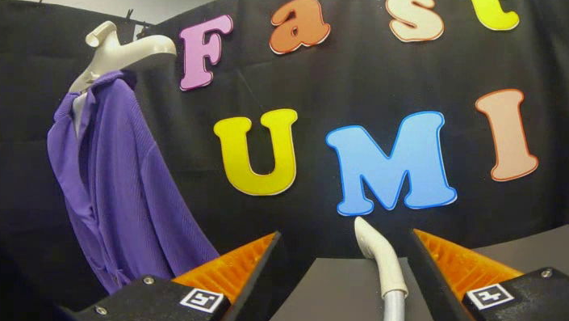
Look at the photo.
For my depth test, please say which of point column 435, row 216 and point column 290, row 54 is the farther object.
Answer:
point column 290, row 54
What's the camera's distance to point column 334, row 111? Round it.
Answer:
77 cm
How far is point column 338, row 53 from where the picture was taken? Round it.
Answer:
75 cm
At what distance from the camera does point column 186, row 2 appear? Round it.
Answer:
210 cm
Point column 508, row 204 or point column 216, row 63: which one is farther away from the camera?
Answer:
point column 216, row 63
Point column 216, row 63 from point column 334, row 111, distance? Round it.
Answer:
52 cm
